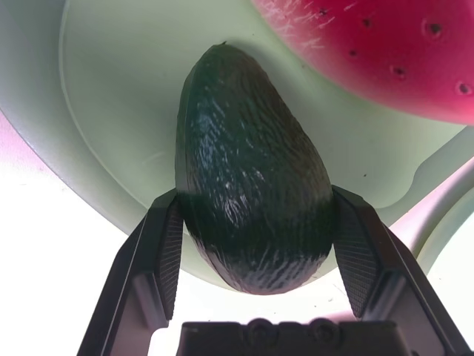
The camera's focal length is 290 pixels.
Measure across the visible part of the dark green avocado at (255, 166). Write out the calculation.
Real span ~ 4.9 cm
Edge pixels: (180, 204), (309, 139)
Span in pixels = sqrt((309 - 180)**2 + (204 - 139)**2) = 144 px
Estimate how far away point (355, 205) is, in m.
0.096
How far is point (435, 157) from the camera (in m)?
0.153
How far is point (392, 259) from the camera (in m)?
0.076
